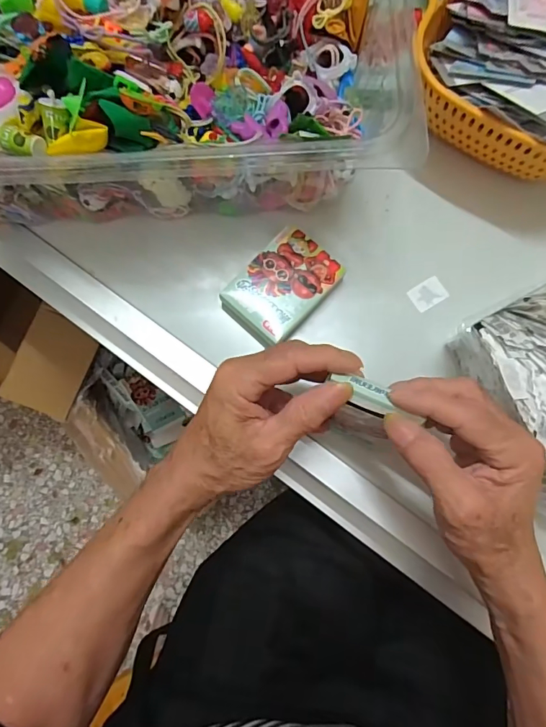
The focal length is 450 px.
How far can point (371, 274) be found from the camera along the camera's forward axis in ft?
1.346

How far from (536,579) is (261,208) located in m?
0.346

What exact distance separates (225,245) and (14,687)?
14.23 inches

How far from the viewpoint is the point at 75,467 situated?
3.356 ft

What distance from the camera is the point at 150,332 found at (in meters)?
0.416

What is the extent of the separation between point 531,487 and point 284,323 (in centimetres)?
20.9

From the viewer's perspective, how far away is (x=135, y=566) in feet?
0.985

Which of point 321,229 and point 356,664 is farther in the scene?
point 356,664

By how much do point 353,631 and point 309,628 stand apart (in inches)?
2.18

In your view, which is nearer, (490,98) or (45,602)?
(45,602)

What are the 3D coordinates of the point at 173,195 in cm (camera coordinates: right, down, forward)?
(-8.1, -13.8, 37.1)

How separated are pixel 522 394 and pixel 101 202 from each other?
364 mm

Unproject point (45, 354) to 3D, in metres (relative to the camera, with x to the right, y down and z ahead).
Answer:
(-0.396, -0.016, 0.789)

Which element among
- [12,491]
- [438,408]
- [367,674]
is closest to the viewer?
[438,408]

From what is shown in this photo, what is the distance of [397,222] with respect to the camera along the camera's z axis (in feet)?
1.367

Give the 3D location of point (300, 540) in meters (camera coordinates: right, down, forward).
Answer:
(0.030, 0.189, 0.483)

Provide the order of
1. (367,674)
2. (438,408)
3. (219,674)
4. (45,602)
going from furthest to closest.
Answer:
(367,674)
(219,674)
(45,602)
(438,408)

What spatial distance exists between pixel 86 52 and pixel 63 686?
396 millimetres

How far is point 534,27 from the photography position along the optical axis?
0.345m

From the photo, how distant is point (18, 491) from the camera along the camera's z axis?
100.8 cm

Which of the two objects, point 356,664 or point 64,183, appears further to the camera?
point 356,664

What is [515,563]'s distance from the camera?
27.3 centimetres

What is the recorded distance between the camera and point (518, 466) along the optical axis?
0.264m
